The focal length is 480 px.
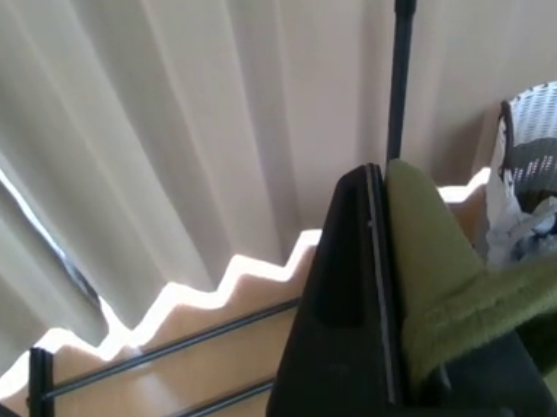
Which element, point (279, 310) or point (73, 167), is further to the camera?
point (279, 310)

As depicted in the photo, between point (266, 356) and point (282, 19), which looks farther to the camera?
point (266, 356)

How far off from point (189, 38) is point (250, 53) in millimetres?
91

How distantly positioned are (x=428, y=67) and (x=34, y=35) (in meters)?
0.645

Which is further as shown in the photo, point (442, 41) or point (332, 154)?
point (332, 154)

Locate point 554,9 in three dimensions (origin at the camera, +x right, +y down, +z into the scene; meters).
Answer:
(0.562, -0.408, 0.893)

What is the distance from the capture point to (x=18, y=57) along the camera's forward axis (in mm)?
682

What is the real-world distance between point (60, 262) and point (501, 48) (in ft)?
3.109

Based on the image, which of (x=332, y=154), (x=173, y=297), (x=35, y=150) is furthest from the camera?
(x=173, y=297)

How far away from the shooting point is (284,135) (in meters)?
0.929

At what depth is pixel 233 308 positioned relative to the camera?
1.138m

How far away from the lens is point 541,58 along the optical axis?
98.0 centimetres

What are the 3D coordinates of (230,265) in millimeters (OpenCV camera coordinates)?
(-107, 132, 1147)

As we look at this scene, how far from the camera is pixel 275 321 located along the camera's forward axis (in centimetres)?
110.1

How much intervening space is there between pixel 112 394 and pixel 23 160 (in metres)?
0.536

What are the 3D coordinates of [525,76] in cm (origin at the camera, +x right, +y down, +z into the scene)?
(56.0, -30.2, 100.7)

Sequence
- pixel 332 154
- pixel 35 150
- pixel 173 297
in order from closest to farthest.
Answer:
1. pixel 35 150
2. pixel 332 154
3. pixel 173 297

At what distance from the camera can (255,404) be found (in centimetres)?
98.9

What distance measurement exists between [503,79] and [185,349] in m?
0.921

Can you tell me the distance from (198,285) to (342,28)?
642 millimetres

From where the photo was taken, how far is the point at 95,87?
0.709 meters

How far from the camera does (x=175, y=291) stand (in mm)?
1137

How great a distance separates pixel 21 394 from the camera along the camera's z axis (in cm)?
106.1
